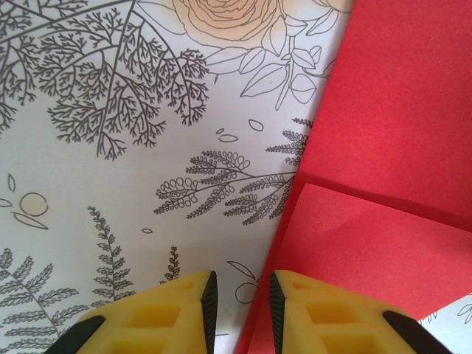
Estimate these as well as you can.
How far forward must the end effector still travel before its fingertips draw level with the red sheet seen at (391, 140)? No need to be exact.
approximately 3 centimeters
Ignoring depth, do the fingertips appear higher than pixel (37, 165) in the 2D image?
no
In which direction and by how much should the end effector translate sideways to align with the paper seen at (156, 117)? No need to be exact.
left 3 centimeters
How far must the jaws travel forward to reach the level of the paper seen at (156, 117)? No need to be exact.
approximately 2 centimeters
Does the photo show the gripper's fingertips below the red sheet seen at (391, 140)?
yes
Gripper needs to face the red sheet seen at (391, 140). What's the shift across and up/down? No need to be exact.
right 5 centimeters and up 4 centimeters
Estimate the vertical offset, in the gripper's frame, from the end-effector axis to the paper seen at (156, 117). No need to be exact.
up 5 centimeters
